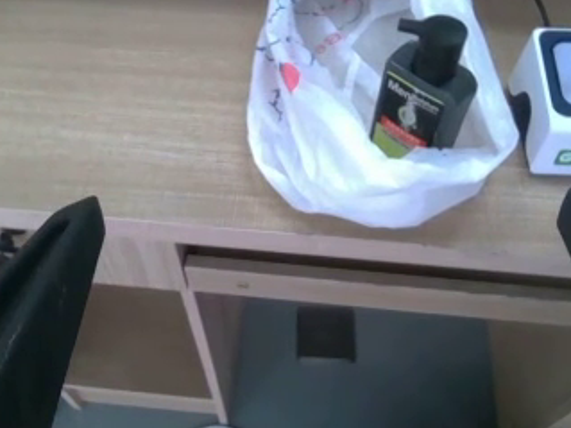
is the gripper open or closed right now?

the gripper is open, with its dark fingers far apart at the two sides of the view.

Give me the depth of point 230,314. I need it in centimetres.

92.4cm

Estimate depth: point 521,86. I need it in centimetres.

51.7cm

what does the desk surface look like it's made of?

it looks like wood or a wood-effect laminate.

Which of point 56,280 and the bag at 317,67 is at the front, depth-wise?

Point 56,280

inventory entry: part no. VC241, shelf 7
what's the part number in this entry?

VC241

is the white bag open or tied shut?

open

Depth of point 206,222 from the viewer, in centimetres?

45.6cm

